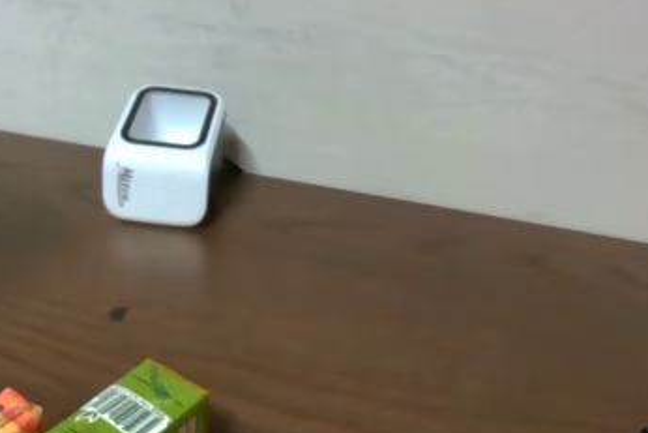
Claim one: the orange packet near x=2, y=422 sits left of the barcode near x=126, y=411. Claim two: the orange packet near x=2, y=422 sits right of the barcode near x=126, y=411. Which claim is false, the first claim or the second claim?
the second claim
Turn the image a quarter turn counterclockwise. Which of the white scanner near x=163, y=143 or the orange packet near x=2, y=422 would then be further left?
the white scanner
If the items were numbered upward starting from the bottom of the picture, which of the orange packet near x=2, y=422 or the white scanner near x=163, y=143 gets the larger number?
the white scanner
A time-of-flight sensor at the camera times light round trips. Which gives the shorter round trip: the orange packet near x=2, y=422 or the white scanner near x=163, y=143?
the orange packet
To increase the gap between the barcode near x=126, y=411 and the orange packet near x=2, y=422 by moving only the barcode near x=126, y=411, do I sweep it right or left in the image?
right
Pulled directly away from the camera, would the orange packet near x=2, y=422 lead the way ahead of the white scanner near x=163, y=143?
no
